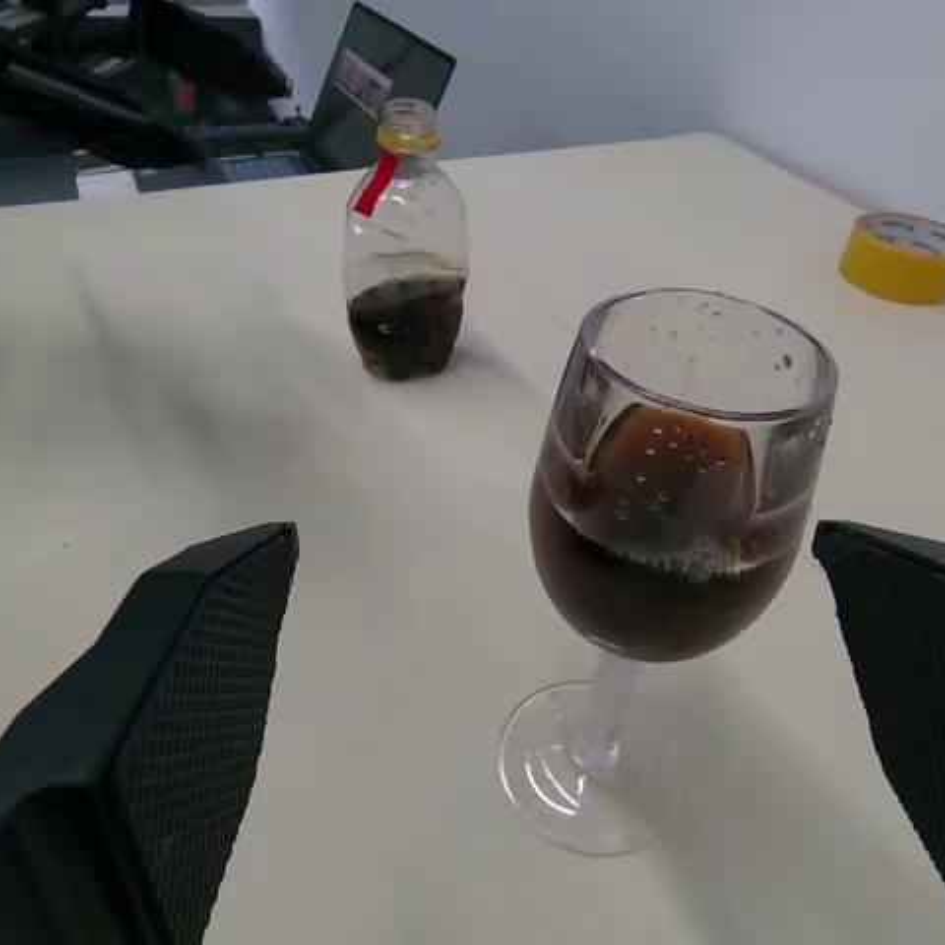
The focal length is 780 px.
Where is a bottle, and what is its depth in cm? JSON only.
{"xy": [404, 247], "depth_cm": 41.6}
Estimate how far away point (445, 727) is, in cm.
30.1
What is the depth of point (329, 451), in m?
0.426
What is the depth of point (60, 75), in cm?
28.9
